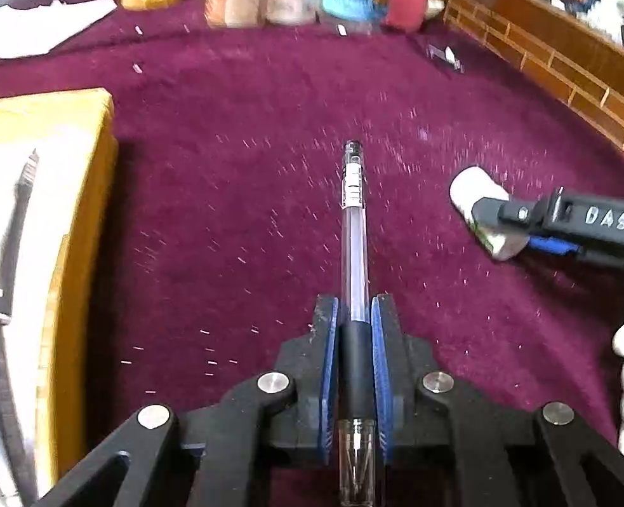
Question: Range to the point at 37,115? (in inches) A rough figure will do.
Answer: 9 inches

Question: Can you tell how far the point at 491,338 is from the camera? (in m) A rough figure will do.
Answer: 0.20 metres

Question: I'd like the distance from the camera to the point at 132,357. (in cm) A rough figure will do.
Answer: 17 centimetres

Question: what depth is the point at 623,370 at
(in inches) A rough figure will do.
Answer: 6 inches

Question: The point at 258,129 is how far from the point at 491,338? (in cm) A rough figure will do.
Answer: 23 centimetres

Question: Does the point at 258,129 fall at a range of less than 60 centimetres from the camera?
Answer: yes

